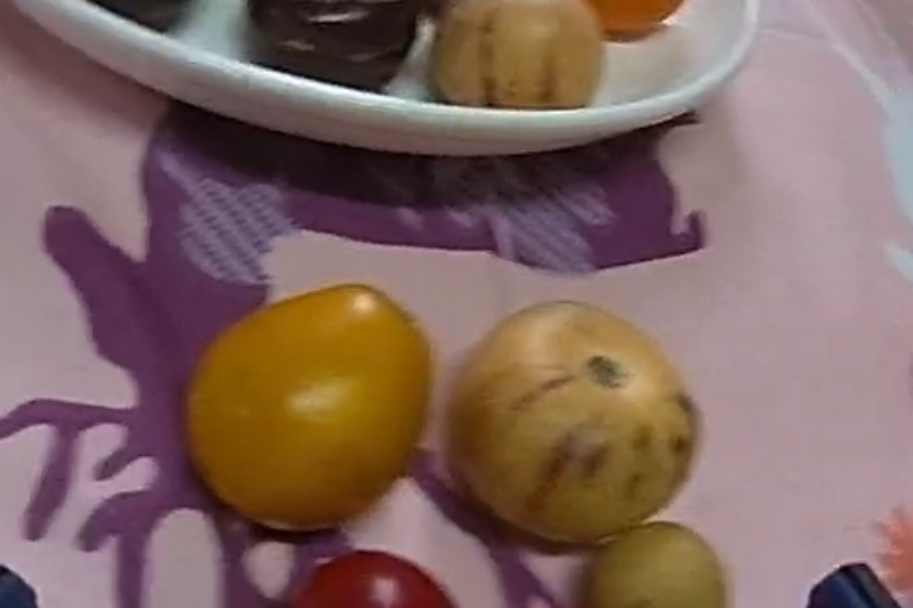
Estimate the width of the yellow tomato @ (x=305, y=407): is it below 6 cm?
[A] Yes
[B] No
[A]
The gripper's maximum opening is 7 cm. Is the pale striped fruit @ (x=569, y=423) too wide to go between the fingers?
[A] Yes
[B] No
[B]
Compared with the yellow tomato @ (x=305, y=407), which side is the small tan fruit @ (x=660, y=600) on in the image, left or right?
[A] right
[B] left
[A]
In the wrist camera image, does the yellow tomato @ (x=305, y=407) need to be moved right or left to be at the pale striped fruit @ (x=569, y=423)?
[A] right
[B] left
[A]
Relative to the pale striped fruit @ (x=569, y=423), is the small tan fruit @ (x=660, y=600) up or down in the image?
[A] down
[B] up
[A]
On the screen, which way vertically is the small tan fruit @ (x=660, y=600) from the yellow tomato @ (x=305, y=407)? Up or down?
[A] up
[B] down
[B]
